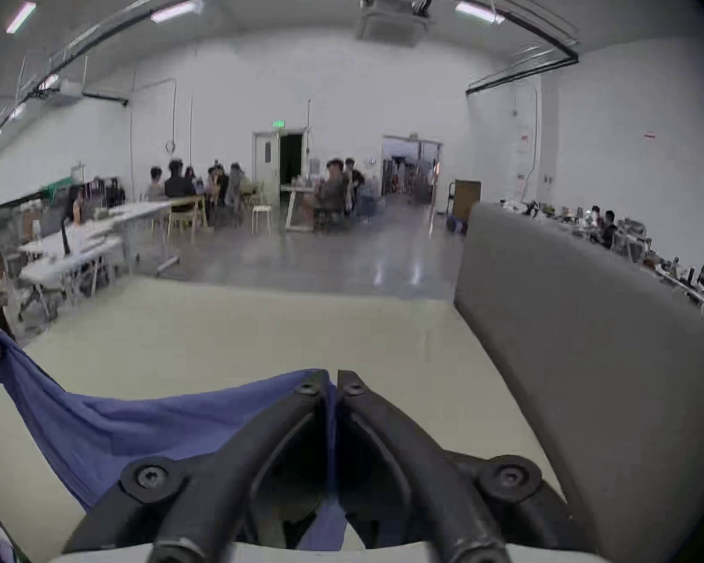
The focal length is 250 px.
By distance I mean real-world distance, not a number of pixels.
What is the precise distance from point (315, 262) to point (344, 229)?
1.761m

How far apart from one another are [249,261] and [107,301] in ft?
6.558

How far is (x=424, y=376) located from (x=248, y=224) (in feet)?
15.012

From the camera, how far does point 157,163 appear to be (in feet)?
18.114

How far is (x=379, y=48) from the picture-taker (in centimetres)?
481.6

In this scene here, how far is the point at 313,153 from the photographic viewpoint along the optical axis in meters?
6.025

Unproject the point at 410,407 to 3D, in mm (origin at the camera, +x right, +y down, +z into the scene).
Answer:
(173, 364, 673)

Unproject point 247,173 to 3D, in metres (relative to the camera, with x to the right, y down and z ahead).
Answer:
(-2.803, -2.914, 6.032)

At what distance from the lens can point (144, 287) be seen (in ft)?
3.645

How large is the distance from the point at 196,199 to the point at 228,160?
134.53 inches

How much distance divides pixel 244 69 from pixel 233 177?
3.852 meters

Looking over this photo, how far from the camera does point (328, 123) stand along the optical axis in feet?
18.763

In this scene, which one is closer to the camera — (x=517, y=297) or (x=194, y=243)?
(x=517, y=297)

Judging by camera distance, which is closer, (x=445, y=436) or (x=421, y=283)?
(x=445, y=436)

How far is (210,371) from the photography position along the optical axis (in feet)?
2.311

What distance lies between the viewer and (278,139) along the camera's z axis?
578.1 cm

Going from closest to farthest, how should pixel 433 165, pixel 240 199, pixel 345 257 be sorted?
pixel 345 257 → pixel 240 199 → pixel 433 165

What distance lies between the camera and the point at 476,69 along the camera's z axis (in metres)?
4.996

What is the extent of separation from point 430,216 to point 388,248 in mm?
3511

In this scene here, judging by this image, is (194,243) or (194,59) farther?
(194,59)

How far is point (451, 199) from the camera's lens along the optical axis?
5.490 metres

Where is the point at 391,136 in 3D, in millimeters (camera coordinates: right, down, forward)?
(1135, -3816, 6008)

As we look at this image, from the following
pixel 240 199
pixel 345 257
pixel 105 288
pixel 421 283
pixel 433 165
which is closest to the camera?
pixel 105 288
